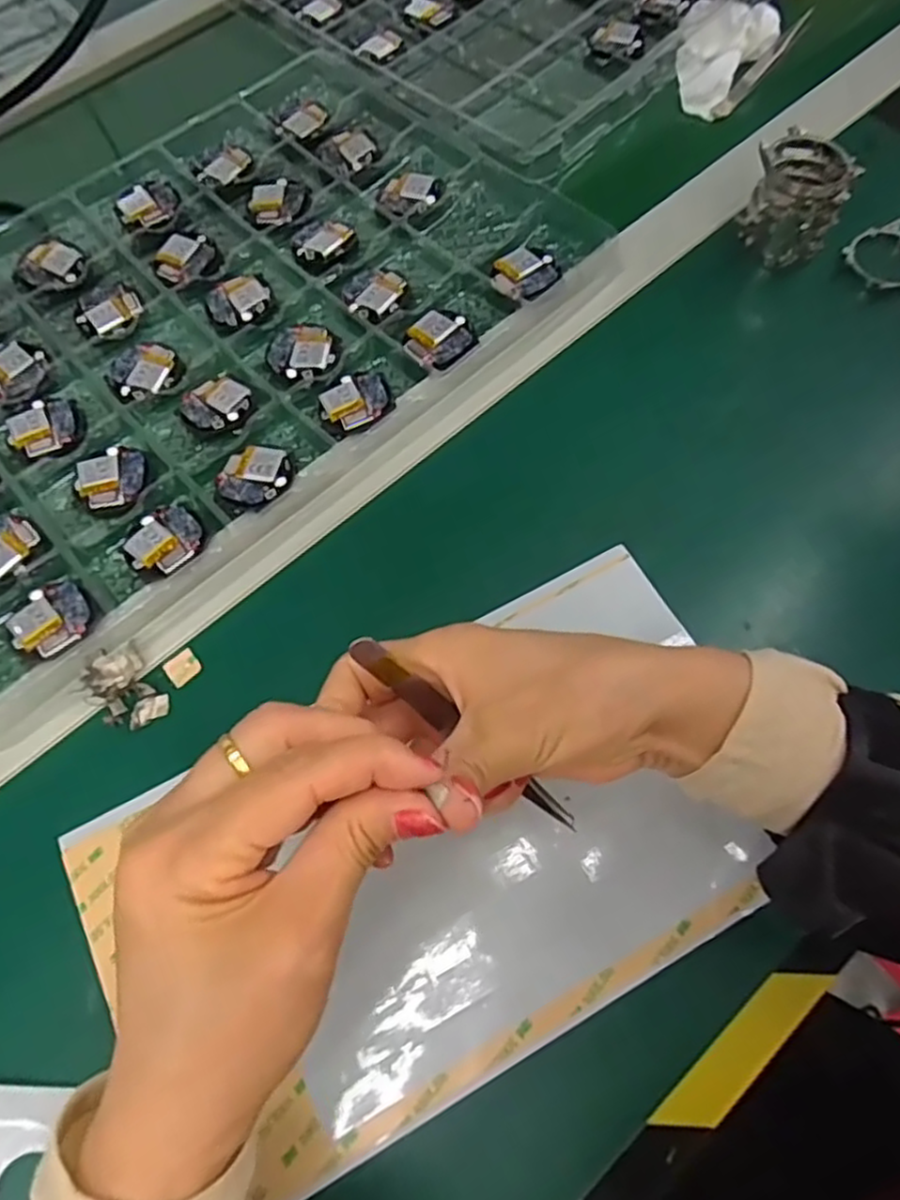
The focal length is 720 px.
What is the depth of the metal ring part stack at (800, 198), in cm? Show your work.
Edge pixels: (830, 140), (764, 267)
Actual span: about 8.4 cm
Span in the image = sqrt((830 - 764)^2 + (267 - 140)^2) = 143 px
Depth = focal length * actual span / span in the image = 720 * 8.4 / 143 = 42.3 cm
